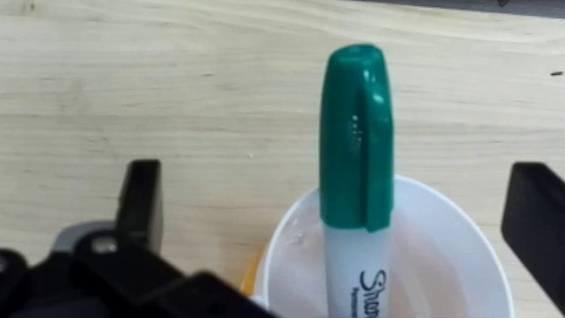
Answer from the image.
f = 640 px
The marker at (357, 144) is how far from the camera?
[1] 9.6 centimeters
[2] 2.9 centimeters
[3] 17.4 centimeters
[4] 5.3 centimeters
[3]
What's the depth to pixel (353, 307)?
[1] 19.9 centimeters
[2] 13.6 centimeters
[1]
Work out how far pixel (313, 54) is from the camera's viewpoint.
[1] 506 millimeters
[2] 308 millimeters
[2]
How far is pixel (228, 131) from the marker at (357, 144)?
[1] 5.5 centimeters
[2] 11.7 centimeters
[2]
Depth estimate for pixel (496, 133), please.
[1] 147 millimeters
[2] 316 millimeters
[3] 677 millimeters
[2]
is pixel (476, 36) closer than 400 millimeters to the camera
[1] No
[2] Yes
[2]
